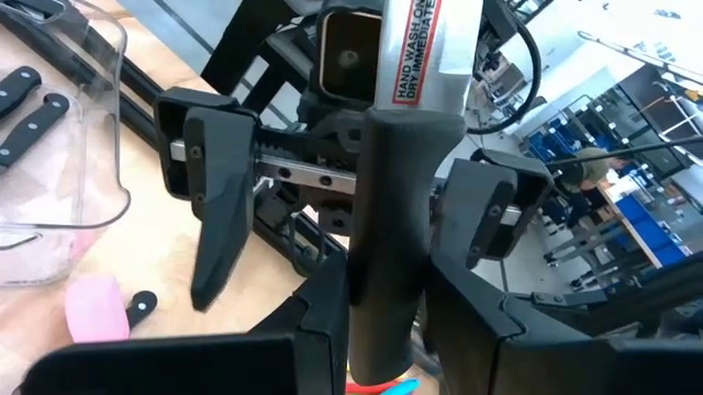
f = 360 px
Determine whether the black handle seen at (387, 209) is positioned farther from the camera than the spot at pixel (549, 89).
=> No.
Estimate the camera's range to the spot at pixel (441, 228). Measure in mm.
=> 136
How far off is the spot at pixel (116, 156) from whoever took this picture, in mm?
=> 382
Tell me the distance from the viewpoint to the spot at pixel (307, 274). Measure in mm.
=> 463
Work out how far the spot at pixel (307, 274) is from the black handle seen at (387, 209). Measure in mm.
=> 396
distance from camera to the spot at pixel (215, 68), in mm?
=> 741
Give me the range from the camera to the spot at pixel (120, 183). Measure in mm.
=> 370
How far away from the viewer does the spot at pixel (44, 106) sit, in mm?
=> 347
